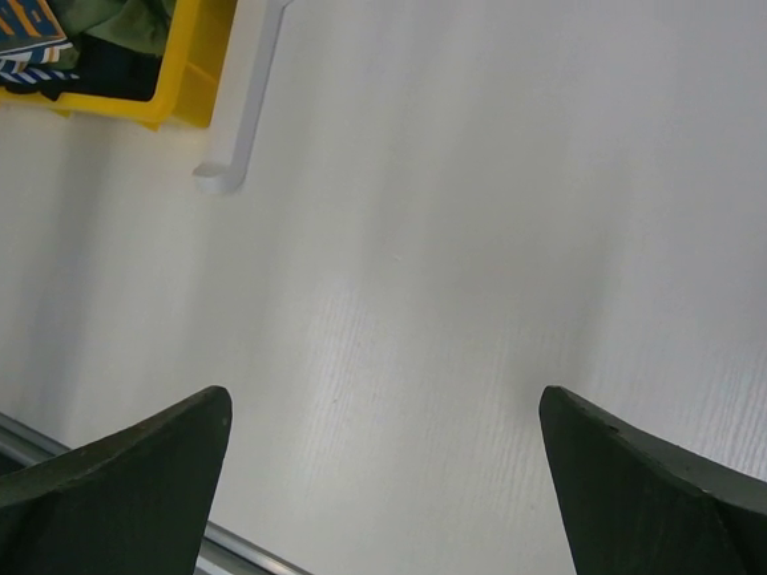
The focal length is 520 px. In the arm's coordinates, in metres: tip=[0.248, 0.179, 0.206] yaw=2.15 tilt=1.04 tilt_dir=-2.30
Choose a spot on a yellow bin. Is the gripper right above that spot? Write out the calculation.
Yellow bin: pixel (192, 65)
Going straight down, the gripper lands at: (513, 388)
Gap right in the picture: about -0.231 m
Gap up in the picture: about 0.243 m
Picture right, in the arm's axes = (cos(yaw), sin(yaw)) = (cos(2.15), sin(2.15)) = (-0.547, 0.837)
Picture up, in the arm's axes = (-sin(yaw), cos(yaw)) = (-0.837, -0.547)
Move = gap right * picture right + gap up * picture up = -0.231 * (-0.547, 0.837) + 0.243 * (-0.837, -0.547) = (-0.077, -0.326) m
New position = tip + move = (0.248, 0.179) + (-0.077, -0.326) = (0.171, -0.147) m
Length of the move = sqrt((-0.077)^2 + (-0.326)^2) = 0.335 m
Lined up (within 0.02 m)? 0.335 >= 0.02, so no
